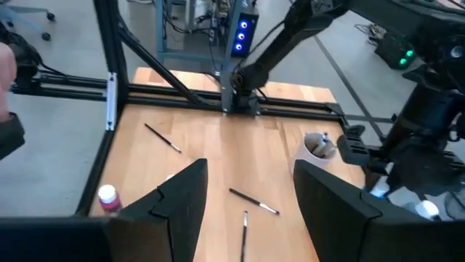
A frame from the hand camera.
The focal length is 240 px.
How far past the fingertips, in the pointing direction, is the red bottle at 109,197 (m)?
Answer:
About 0.253 metres, forward only.
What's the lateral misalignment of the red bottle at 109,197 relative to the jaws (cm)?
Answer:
Best guess: 22.9 centimetres to the left.
